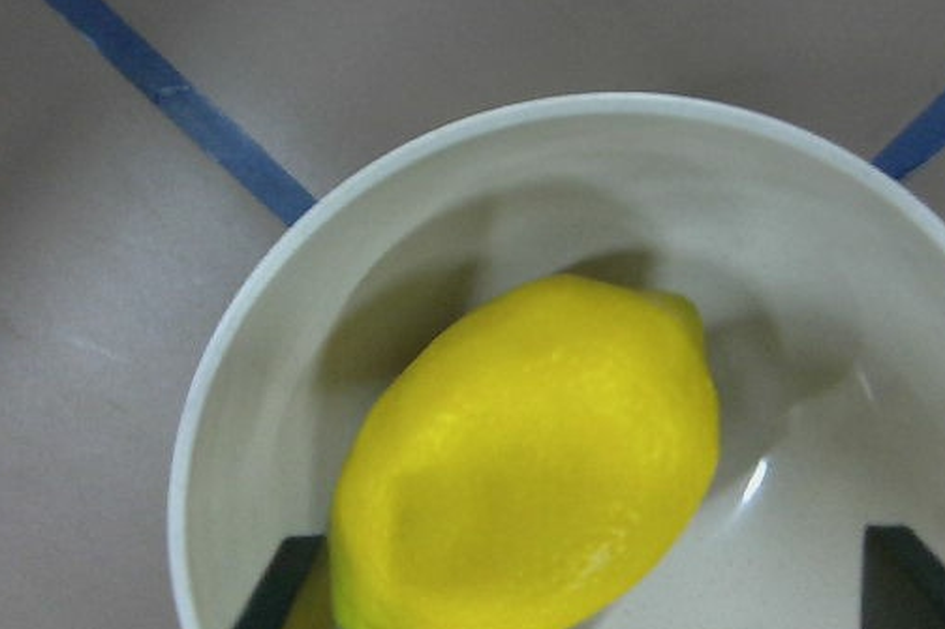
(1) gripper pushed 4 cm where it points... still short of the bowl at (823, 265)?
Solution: no
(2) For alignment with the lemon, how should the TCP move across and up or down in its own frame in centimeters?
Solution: 1.2 cm left and 1.3 cm up to line up with the lemon.
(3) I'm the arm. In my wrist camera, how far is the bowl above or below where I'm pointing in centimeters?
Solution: Shift 4.9 cm up to line up.
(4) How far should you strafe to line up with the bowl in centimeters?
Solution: From here, 5.0 cm right.
